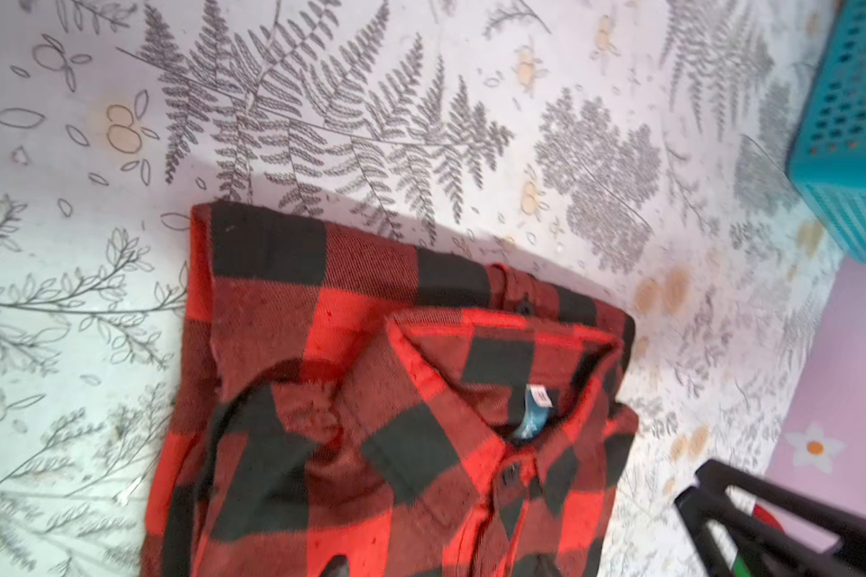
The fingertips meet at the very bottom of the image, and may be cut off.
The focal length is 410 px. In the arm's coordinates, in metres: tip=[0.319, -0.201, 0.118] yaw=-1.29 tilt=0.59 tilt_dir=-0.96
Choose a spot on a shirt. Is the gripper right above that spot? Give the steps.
Shirt: pixel (380, 433)
Going straight down, the gripper lands at: (323, 420)
Error right in the picture ~ 0.021 m
Error up in the picture ~ -0.007 m
Picture right, in the arm's axes = (cos(yaw), sin(yaw)) = (cos(-1.29), sin(-1.29)) = (0.277, -0.961)
Picture up, in the arm's axes = (-sin(yaw), cos(yaw)) = (0.961, 0.277)
Move = error right * picture right + error up * picture up = 0.021 * (0.277, -0.961) + (-0.007) * (0.961, 0.277) = (-0.001, -0.022) m
New position = tip + move = (0.319, -0.201) + (-0.001, -0.022) = (0.318, -0.223) m
Length of the move = sqrt((-0.001)**2 + (-0.022)**2) = 0.022 m
Lined up (within 0.02 m)? 0.022 >= 0.02, so no
